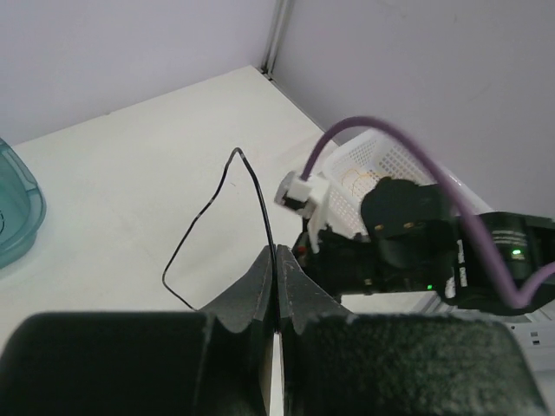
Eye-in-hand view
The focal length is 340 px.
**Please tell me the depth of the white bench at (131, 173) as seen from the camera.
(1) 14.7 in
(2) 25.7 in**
(2)

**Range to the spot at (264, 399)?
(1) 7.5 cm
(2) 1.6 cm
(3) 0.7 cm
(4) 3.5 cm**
(1)

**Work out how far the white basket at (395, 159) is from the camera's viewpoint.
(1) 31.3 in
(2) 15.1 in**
(1)

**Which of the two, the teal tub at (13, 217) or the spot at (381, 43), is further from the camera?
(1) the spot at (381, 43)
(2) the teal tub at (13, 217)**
(1)

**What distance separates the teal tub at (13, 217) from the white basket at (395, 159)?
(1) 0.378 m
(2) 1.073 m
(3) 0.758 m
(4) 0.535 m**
(3)

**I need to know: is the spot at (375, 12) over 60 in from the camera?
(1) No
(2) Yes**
(1)

